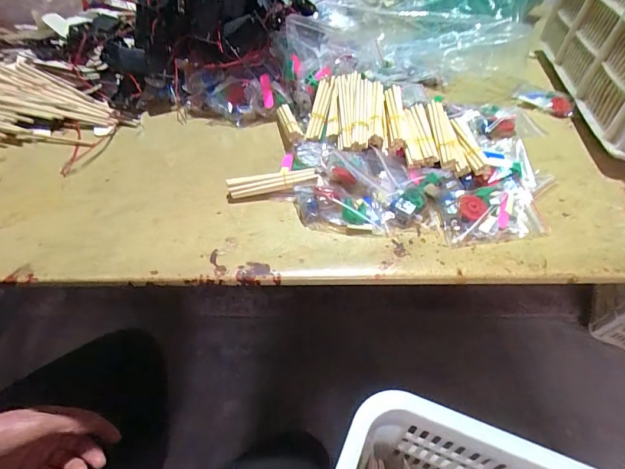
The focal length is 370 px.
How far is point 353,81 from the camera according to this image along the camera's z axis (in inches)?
19.20

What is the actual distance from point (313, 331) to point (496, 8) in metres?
0.933

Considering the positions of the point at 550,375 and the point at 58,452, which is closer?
the point at 58,452

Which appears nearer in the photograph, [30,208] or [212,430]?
[30,208]

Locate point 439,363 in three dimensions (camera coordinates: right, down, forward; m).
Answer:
(0.401, 0.404, 1.128)

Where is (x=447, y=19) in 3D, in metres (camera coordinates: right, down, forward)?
(0.220, -0.350, 0.586)

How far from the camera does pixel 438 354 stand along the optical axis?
112.8 centimetres

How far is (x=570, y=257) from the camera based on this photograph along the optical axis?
364 millimetres

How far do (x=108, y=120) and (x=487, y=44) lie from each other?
594 mm

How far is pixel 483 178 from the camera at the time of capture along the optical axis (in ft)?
1.399

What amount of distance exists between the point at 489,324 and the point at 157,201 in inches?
39.42

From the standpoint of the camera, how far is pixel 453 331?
3.609ft

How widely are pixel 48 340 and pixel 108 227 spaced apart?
0.974m

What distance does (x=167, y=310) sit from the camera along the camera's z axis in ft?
3.617

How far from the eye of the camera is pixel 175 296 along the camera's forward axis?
1109 millimetres

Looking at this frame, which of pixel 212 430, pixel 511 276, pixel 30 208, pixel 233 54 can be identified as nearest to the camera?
pixel 511 276

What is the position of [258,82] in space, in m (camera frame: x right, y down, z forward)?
(-0.078, -0.224, 0.552)

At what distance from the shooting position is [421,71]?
61.4cm

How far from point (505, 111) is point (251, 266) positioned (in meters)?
0.447

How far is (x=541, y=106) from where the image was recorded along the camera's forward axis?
56.7cm

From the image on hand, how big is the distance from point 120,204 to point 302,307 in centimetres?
76.4

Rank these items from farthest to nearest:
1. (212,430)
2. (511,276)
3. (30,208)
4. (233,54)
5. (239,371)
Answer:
(239,371)
(212,430)
(233,54)
(30,208)
(511,276)

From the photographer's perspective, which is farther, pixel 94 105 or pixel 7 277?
pixel 94 105
